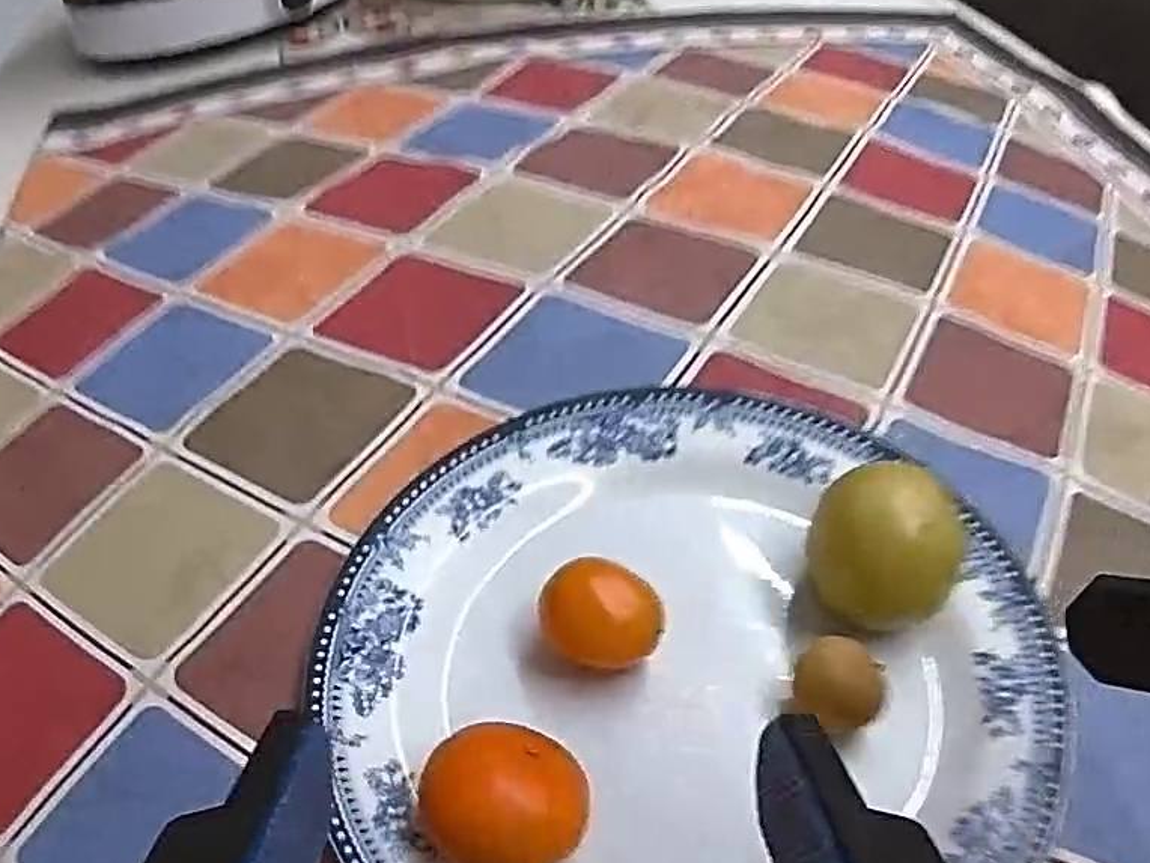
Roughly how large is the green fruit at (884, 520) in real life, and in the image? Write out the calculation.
Physical span ≈ 4.7 cm
Edges: (884, 461), (884, 628)
Span in the image = 628 − 461 = 167 px
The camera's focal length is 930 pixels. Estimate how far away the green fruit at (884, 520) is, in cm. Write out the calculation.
Distance from the camera = focal length × physical span ÷ span in the image = 930 × 4.7 ÷ 167 = 26.2 cm
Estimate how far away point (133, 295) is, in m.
0.401
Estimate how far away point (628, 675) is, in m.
0.259
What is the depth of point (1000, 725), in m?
0.234
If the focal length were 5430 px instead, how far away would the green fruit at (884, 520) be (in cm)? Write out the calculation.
Distance from the camera = focal length × physical span ÷ span in the image = 5430 × 4.7 ÷ 167 = 152.8 cm
